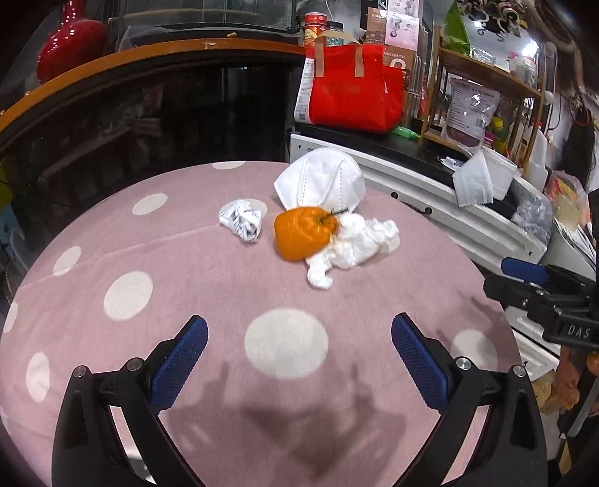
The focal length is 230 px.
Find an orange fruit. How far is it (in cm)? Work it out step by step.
Pixel: (304, 232)
Endpoints: (274, 240), (338, 223)
Size in the image = √((338 − 274)² + (240 − 223)²) = 66 px
Physical size ≈ 7.0 cm
Distance = focal length × physical size ÷ size in the image = 230 × 7.0 ÷ 66 = 24.4 cm
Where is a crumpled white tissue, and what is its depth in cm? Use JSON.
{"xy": [352, 245], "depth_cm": 23.9}
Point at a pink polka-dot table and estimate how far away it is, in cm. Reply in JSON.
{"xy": [179, 270], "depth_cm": 23.5}
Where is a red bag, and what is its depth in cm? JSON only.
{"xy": [352, 89], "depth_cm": 47.3}
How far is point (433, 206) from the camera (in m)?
0.48
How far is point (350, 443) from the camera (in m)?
0.12
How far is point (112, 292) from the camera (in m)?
0.20
